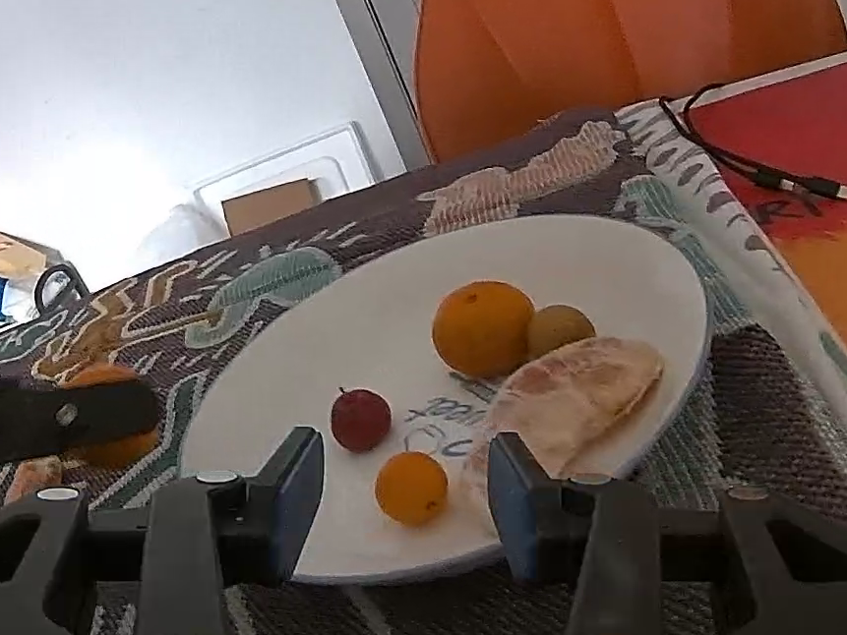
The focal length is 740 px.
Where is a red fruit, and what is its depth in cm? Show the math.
Location: (358, 419)
Opposite edges: (360, 388), (360, 453)
Size in pixels = 453 − 388 = 65 px
Real size ≈ 2.6 cm
Depth = focal length × real size ÷ size in pixels = 740 × 2.6 ÷ 65 = 29.6 cm
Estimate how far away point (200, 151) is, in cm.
184.2
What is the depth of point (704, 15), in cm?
71.9
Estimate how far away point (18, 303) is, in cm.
179.1
